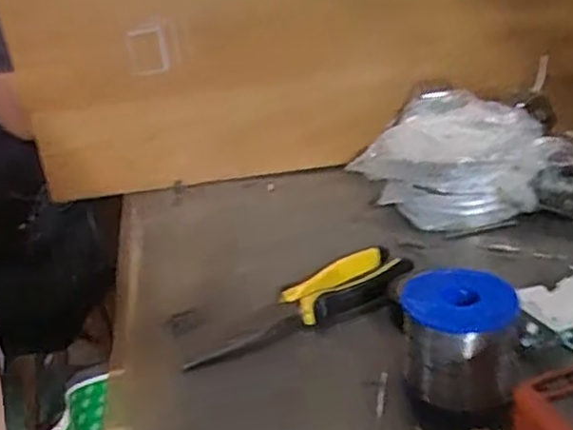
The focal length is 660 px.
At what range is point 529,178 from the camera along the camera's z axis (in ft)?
1.948

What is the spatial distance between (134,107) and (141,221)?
4.47 inches

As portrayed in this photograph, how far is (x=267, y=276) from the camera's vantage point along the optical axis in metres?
0.554

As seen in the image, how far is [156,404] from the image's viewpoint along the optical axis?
40.9 cm

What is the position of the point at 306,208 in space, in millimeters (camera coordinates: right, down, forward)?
(21, -6, 701)

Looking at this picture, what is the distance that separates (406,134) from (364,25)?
0.427 ft

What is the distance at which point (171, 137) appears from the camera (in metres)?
0.703

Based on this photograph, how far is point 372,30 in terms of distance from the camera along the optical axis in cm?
71.6

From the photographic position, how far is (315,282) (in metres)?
0.508

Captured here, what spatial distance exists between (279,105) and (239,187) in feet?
0.322

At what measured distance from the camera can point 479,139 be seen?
62.9 cm

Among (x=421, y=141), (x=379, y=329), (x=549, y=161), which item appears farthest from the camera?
(x=421, y=141)

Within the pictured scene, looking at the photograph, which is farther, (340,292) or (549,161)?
(549,161)

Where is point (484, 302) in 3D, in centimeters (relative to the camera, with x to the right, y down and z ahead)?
(11.6, 5.2, 39.2)

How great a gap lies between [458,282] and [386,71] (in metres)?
0.422

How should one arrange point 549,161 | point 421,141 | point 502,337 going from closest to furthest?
point 502,337
point 549,161
point 421,141

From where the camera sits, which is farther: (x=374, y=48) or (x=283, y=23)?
(x=374, y=48)

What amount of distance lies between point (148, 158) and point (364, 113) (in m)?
0.264

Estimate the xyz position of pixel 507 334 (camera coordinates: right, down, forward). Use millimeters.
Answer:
(124, 67, 375)

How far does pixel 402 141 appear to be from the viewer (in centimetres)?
65.1

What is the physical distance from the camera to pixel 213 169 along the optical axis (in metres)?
0.764

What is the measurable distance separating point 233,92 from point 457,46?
30.4cm

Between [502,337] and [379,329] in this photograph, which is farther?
[379,329]
